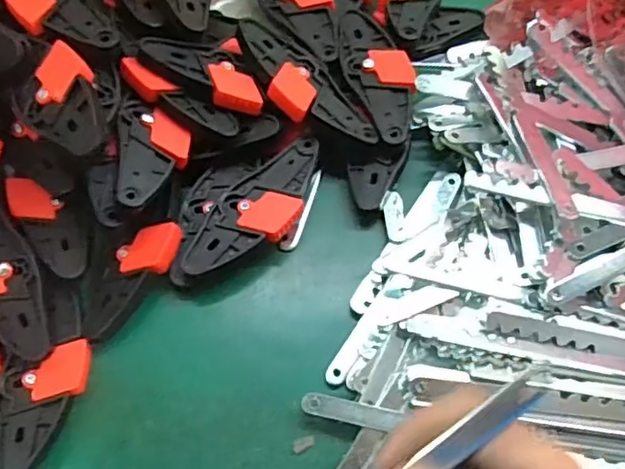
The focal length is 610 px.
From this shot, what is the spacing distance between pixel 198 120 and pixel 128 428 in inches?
7.94

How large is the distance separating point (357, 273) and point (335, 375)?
7.3cm

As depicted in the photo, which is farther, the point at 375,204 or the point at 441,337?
the point at 375,204

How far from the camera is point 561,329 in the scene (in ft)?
1.202

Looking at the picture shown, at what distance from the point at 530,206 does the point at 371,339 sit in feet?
0.446

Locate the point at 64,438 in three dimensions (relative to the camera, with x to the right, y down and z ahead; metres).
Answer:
(-0.146, 0.120, 0.354)

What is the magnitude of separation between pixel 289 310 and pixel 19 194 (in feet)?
0.620

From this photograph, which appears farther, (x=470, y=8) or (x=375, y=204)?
(x=470, y=8)

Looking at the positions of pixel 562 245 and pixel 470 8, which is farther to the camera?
pixel 470 8

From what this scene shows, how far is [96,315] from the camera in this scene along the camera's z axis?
38.1 cm

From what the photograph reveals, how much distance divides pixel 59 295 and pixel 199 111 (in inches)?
5.88

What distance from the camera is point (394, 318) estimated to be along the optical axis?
0.385 m

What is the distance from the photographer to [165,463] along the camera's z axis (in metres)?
0.348

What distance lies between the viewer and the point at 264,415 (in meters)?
0.362

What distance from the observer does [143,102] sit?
41.3 cm

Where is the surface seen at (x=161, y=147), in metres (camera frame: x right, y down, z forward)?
(-0.098, -0.056, 0.401)

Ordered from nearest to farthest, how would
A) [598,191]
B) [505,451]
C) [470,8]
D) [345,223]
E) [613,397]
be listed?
1. [505,451]
2. [613,397]
3. [598,191]
4. [345,223]
5. [470,8]

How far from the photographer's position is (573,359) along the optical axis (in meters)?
0.358

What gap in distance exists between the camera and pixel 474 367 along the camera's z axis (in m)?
0.361

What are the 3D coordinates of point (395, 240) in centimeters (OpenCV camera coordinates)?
(5.6, 0.5, 41.2)

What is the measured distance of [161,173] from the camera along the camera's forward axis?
0.392 m

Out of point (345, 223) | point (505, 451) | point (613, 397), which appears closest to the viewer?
point (505, 451)

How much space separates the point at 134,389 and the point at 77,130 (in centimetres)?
15.6
